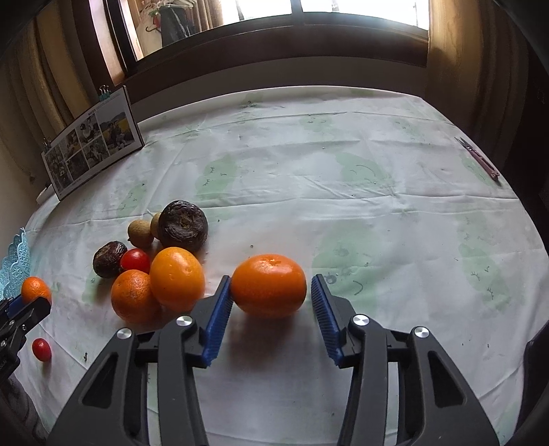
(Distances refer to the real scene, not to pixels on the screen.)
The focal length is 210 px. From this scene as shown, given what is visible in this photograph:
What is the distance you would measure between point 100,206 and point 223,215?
0.753 feet

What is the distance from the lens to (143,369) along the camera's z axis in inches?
2.25

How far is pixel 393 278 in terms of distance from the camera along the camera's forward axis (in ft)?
0.39

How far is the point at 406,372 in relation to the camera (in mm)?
52

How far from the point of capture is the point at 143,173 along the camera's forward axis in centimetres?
26.3

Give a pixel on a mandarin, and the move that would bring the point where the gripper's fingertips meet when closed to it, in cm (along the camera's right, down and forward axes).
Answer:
[268,285], offset (-0.3, -0.7, -2.7)

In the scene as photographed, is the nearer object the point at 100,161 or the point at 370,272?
the point at 370,272

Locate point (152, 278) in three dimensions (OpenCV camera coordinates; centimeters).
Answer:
(-7.6, 3.3, 11.5)

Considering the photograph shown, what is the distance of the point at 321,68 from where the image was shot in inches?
20.06

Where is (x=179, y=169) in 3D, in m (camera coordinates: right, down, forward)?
(-0.119, -0.072, 0.244)

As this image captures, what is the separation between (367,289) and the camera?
11.9 cm

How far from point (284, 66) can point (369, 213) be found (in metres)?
0.61

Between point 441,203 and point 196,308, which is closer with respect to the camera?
point 196,308

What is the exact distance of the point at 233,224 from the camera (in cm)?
17.1

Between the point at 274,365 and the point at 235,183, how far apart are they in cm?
16.5

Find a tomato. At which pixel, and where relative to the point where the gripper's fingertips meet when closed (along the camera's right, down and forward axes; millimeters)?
[136, 260], offset (-109, -10, 11)

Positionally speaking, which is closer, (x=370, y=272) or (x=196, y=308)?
(x=196, y=308)

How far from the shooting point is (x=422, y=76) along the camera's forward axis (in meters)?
0.44

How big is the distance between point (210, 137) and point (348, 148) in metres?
0.20
